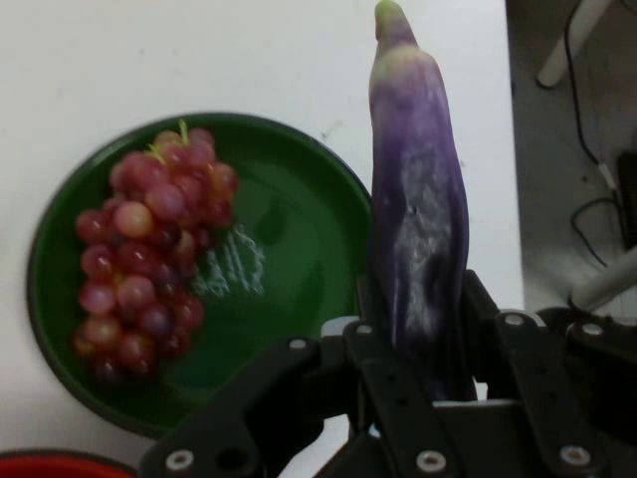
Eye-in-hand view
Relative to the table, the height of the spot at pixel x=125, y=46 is 0.0 inches.
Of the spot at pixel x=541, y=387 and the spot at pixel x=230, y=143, the spot at pixel x=541, y=387 is higher.
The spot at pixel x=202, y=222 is 1.0 inches above the table.
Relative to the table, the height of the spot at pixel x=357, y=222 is 0.6 inches.
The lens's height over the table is 15.1 inches.
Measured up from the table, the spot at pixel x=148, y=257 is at 2.3 inches.
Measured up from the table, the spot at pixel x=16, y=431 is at 0.0 inches.
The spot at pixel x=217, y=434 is 10.5 inches above the table.
